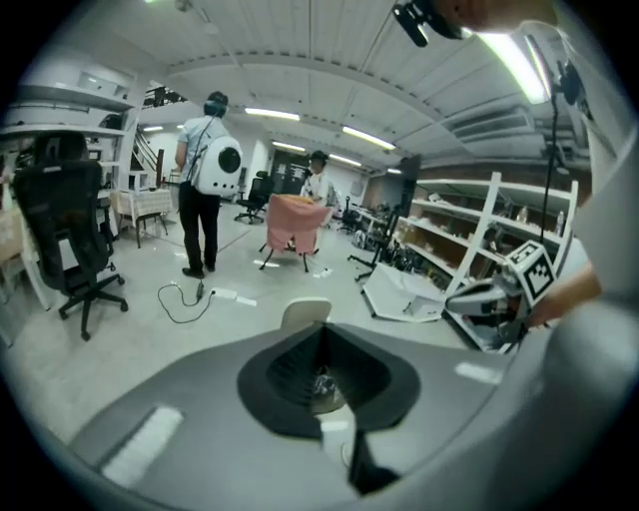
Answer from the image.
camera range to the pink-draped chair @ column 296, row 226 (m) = 1.50
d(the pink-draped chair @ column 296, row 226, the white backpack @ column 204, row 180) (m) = 0.90
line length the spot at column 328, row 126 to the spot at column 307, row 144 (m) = 1.66
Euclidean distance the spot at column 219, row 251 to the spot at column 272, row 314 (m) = 1.24
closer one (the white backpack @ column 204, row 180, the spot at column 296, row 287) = white backpack @ column 204, row 180
